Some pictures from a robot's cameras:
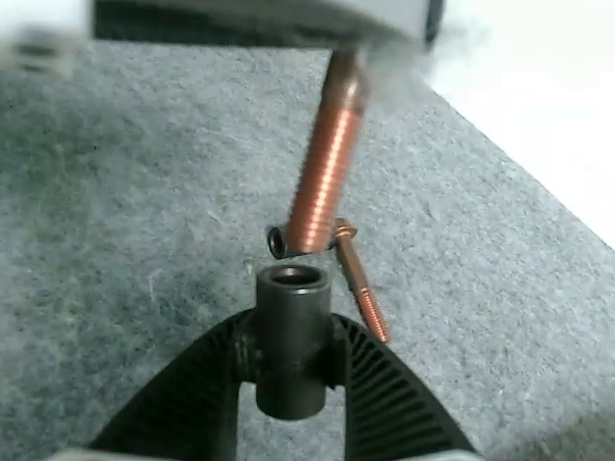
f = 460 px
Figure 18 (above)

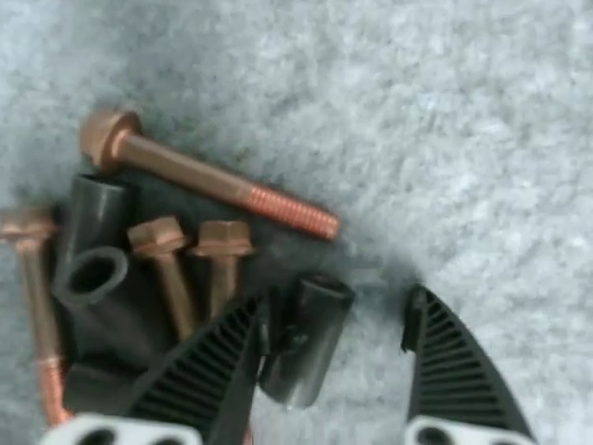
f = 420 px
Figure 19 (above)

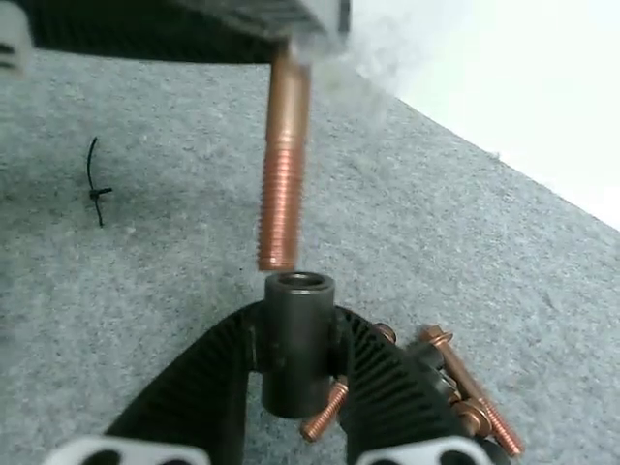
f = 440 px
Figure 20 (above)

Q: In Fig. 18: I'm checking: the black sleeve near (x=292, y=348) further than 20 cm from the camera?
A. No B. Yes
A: A.
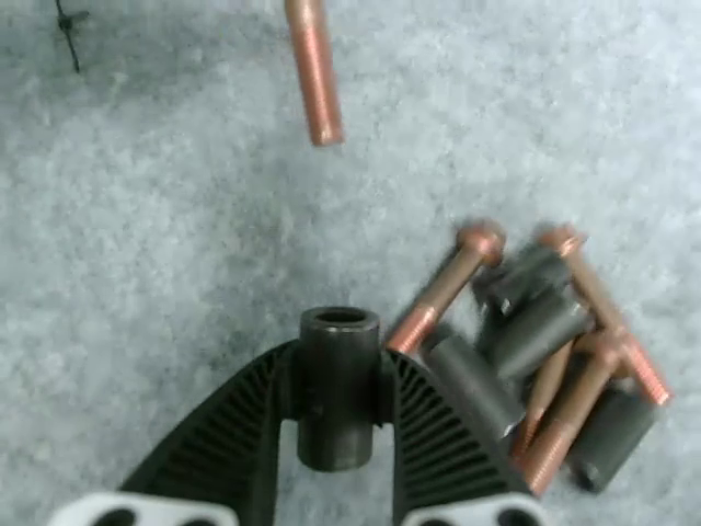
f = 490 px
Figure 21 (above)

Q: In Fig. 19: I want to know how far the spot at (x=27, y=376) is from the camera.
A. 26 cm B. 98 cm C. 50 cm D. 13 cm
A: D.
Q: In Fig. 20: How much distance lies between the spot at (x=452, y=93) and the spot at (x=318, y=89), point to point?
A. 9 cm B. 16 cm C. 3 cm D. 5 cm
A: B.
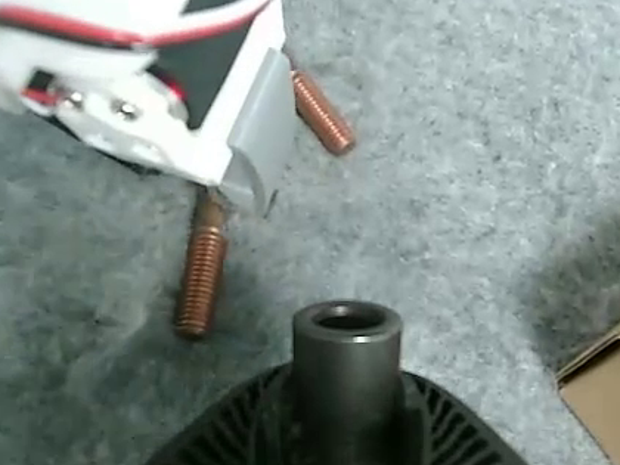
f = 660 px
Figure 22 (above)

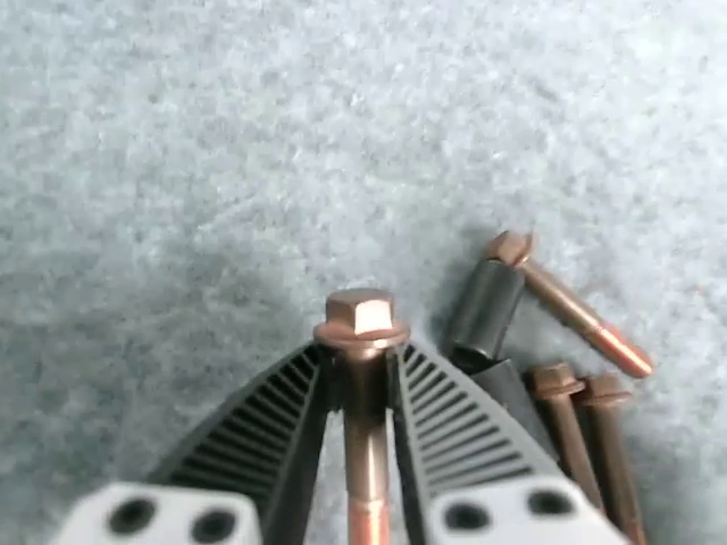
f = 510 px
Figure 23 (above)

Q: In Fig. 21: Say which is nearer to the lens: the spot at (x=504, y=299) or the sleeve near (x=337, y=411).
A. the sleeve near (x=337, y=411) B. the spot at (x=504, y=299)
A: A.
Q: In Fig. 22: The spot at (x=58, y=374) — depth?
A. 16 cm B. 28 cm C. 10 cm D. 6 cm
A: A.
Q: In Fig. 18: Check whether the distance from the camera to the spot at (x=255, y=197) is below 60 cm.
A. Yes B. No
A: A.
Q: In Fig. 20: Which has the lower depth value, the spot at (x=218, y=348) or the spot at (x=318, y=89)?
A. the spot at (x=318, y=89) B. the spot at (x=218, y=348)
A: B.
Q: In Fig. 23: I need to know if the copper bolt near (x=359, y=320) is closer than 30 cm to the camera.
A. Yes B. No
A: A.
